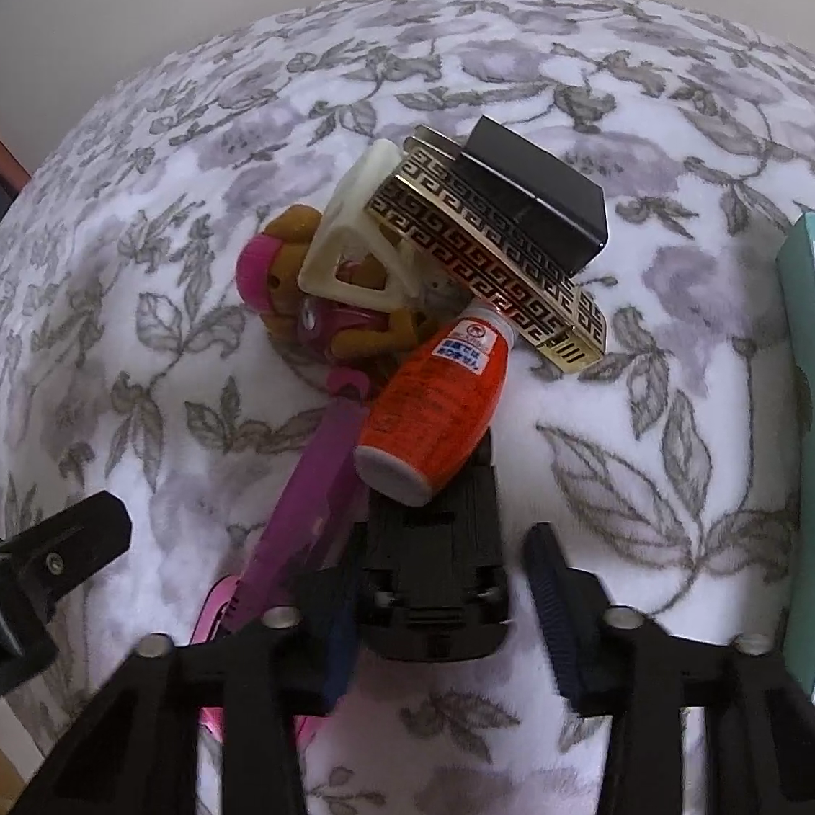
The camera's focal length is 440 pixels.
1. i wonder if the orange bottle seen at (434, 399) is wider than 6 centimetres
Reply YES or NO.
NO
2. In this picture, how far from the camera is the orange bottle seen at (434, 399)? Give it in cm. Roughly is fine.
About 10 centimetres.
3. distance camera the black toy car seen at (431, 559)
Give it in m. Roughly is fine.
Roughly 0.10 metres from the viewpoint.
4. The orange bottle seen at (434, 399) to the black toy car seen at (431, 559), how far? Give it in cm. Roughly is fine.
Straight line: 4 centimetres.
